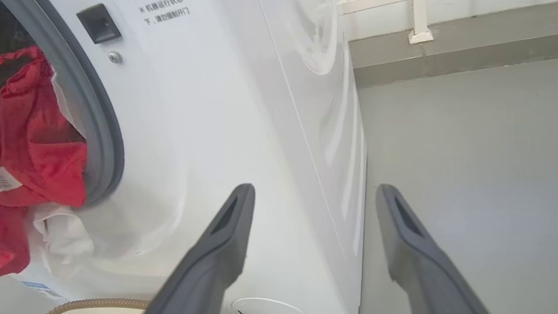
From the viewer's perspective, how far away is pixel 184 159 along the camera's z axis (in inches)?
9.07

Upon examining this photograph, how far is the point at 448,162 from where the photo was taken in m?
0.579

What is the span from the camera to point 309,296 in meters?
0.330

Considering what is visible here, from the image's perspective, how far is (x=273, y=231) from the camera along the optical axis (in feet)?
0.864

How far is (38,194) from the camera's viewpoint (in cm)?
31.8

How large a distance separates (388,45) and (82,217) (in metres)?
0.865

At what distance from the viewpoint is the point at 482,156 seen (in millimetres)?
559

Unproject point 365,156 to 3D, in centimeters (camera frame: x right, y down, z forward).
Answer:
(18.3, 0.0, 63.6)

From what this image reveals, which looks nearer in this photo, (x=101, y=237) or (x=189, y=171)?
(x=189, y=171)

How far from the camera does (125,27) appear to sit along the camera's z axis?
7.45 inches

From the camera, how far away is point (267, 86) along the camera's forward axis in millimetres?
191

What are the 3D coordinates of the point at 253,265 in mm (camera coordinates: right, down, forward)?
(-25, 107, 310)

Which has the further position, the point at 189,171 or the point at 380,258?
the point at 380,258

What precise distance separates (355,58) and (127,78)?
785 mm

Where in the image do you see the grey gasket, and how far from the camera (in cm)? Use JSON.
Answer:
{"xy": [100, 125], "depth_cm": 25.3}

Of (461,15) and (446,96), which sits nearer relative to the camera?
(446,96)

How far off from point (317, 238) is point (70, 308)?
15.91 inches

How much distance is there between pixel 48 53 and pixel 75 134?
0.379 feet
